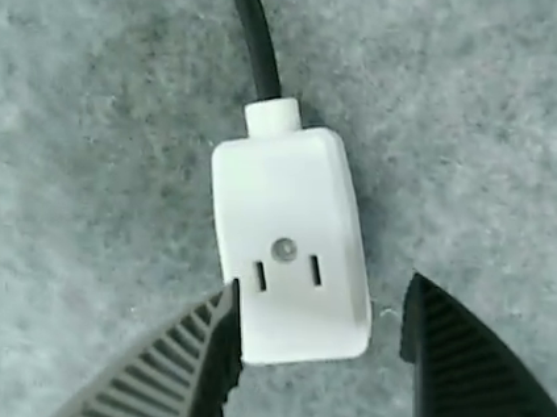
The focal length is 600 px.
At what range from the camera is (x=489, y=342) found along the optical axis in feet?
0.33

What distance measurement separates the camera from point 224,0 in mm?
134

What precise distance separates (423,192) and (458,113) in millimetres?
20

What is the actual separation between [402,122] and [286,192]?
0.102 ft

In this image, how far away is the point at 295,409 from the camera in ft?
0.54

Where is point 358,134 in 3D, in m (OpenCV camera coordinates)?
(0.019, -0.017, 0.139)

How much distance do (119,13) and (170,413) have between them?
3.59 inches

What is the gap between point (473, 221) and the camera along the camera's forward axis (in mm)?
143

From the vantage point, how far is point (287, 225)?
5.36 inches

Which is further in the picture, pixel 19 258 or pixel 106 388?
pixel 19 258

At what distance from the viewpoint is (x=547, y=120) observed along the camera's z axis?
133 millimetres

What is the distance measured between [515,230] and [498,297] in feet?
0.06

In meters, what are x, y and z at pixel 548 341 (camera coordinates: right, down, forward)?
(0.068, 0.034, 0.152)

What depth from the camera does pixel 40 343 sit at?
0.17 m

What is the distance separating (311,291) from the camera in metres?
0.14

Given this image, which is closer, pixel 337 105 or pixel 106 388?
pixel 106 388

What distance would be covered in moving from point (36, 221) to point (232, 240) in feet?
0.19

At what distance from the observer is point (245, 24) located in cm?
13.1

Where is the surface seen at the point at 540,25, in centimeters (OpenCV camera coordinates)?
(5.5, -3.9, 12.5)

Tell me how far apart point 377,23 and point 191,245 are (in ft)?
0.24
